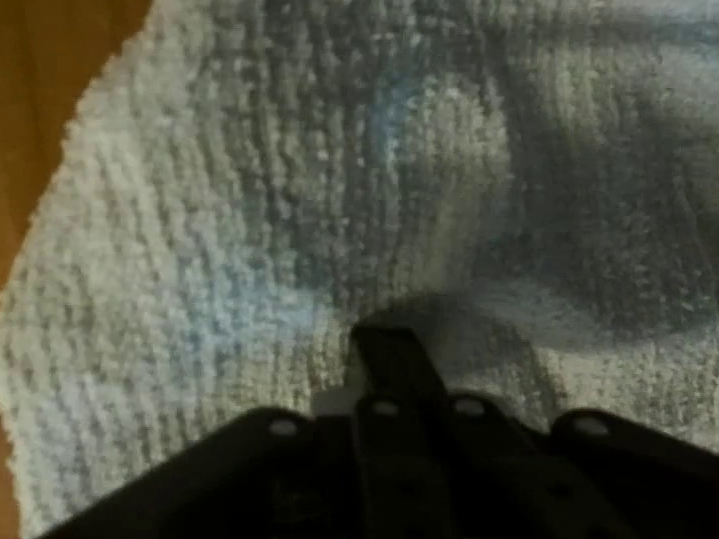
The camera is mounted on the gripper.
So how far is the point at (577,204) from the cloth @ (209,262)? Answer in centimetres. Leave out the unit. 8.9
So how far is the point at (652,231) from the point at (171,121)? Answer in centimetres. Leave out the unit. 11.7
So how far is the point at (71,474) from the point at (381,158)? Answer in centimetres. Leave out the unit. 9.7
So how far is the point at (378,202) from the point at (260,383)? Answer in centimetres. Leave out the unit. 4.8
